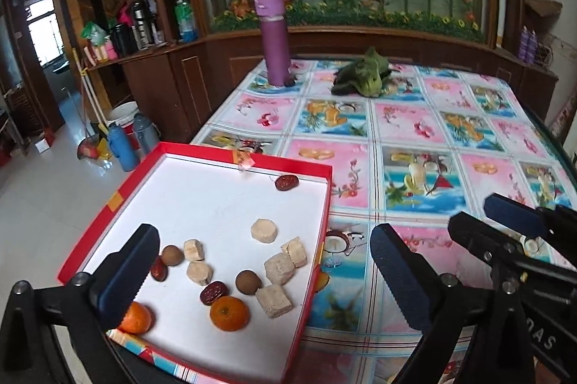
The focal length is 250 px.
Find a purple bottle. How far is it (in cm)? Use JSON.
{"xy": [269, 7], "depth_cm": 46.4}
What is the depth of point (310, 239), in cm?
25.2
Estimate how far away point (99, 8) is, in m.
1.436
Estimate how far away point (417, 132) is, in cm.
37.4
